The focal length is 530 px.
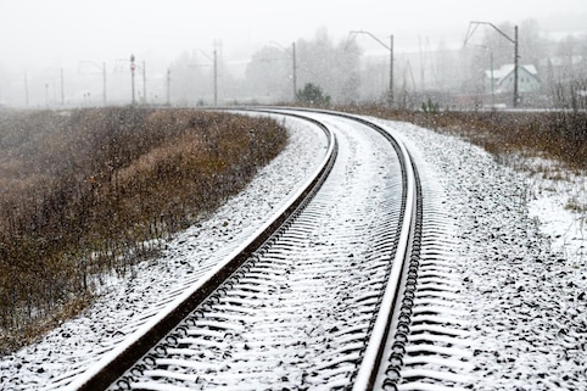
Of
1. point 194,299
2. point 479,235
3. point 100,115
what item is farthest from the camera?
point 100,115

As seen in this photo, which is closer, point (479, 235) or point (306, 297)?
point (306, 297)

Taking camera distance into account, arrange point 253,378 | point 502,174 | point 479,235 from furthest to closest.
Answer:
point 502,174
point 479,235
point 253,378

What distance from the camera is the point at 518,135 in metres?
18.0

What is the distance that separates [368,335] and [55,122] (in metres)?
45.4

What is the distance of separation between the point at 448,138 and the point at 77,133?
26.1 metres

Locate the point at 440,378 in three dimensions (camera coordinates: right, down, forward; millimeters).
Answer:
(991, 1232, 3654)

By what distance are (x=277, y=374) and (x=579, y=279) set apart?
4016 mm

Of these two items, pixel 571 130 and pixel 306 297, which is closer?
pixel 306 297

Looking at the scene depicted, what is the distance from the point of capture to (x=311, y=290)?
562 cm

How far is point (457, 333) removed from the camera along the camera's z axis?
4.39 m

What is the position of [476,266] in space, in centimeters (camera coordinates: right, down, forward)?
(211, 81, 617)

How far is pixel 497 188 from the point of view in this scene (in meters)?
10.9

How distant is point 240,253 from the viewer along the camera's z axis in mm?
6221

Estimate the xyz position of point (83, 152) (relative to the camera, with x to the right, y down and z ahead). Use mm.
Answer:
(-10583, -2152, 26620)

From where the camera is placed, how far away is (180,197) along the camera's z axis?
36.4 ft

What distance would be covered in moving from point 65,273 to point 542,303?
6.25 metres

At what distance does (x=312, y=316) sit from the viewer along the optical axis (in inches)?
196

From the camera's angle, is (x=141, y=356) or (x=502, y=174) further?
(x=502, y=174)

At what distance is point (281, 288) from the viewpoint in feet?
18.5

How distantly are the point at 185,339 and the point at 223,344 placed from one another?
0.32 m

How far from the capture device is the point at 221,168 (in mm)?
13880

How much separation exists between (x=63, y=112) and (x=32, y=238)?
4197 centimetres
